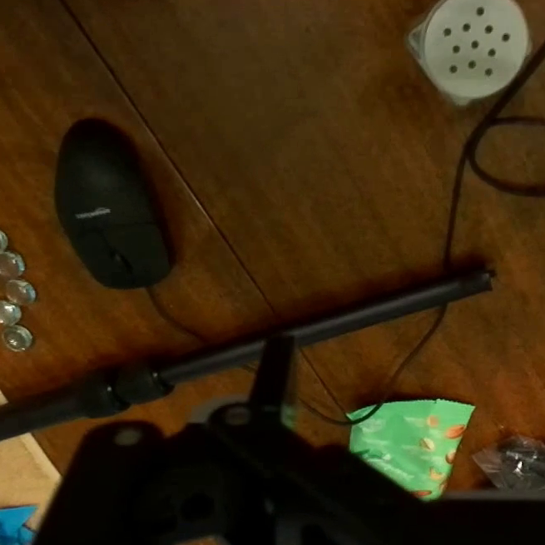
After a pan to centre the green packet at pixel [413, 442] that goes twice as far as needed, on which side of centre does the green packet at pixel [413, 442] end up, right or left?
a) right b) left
b

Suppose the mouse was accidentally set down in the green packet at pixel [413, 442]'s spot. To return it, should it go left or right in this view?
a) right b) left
b

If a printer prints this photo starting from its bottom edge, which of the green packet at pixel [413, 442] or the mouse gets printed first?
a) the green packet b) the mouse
a

